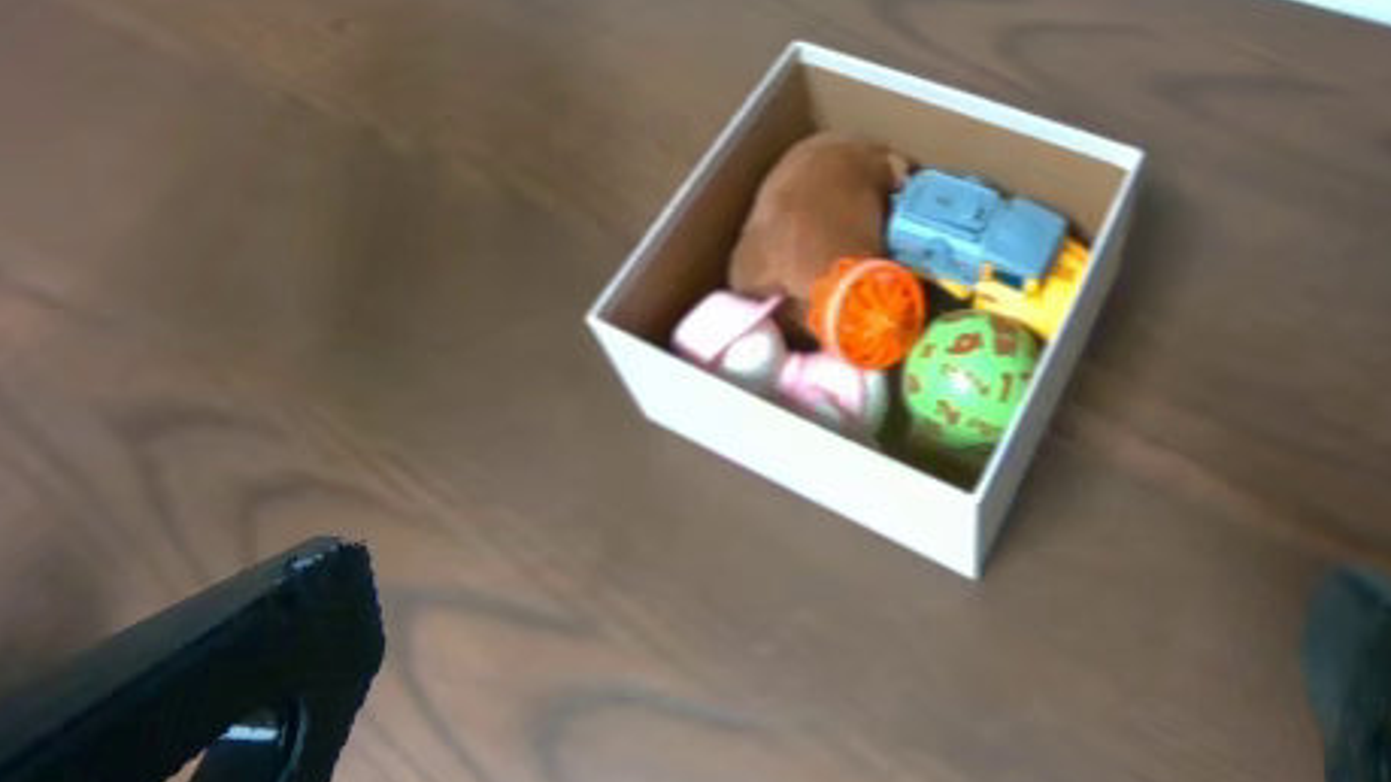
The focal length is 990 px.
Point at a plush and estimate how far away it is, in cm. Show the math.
Pixel: (816, 222)
Endpoints: (758, 197), (875, 255)
Size in the image = √((875 − 758)² + (255 − 197)²) = 131 px
Real size ≈ 6.4 cm
Depth = focal length × real size ÷ size in the image = 990 × 6.4 ÷ 131 = 48.4 cm
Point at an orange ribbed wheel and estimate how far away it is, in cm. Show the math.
Pixel: (871, 301)
Endpoints: (810, 313), (925, 313)
Size in the image = 925 − 810 = 115 px
Real size ≈ 5.3 cm
Depth = focal length × real size ÷ size in the image = 990 × 5.3 ÷ 115 = 45.6 cm
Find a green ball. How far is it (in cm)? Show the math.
Pixel: (971, 362)
Endpoints: (941, 444), (987, 315)
Size in the image = √((987 − 941)² + (444 − 315)²) = 137 px
Real size ≈ 6.1 cm
Depth = focal length × real size ÷ size in the image = 990 × 6.1 ÷ 137 = 44.1 cm
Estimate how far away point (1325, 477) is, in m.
0.455
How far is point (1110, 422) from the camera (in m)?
0.482
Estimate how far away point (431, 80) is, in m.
0.672
